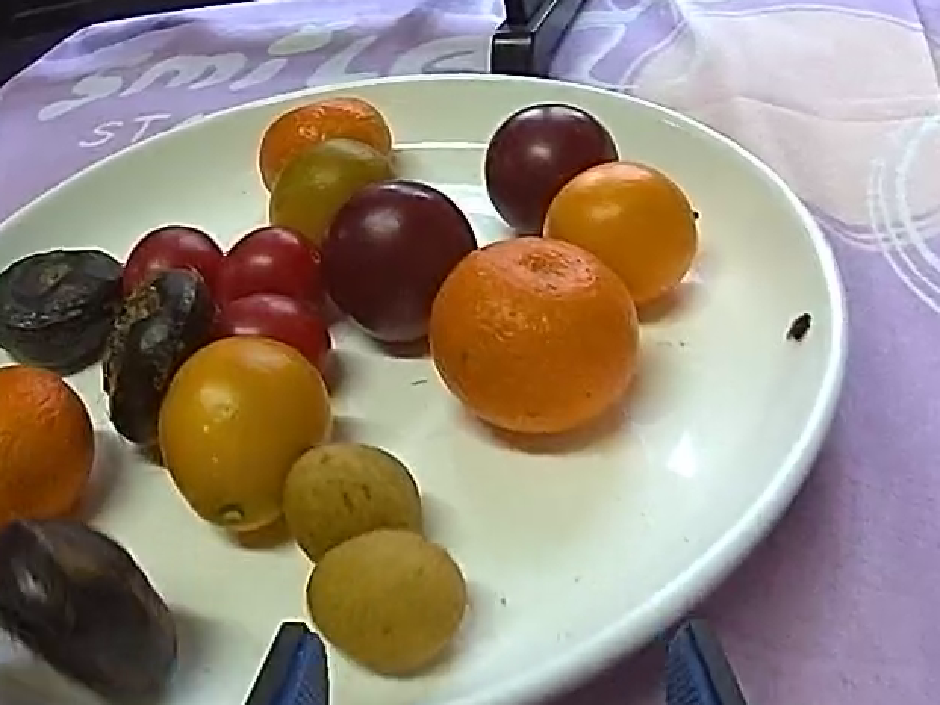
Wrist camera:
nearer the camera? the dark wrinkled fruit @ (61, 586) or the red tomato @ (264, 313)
dark wrinkled fruit
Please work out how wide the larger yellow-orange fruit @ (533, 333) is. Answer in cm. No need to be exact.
5
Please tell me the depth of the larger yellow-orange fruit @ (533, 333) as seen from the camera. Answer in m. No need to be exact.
0.19
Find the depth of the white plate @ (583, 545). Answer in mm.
188
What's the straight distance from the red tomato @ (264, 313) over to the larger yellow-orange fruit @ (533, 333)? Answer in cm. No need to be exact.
7
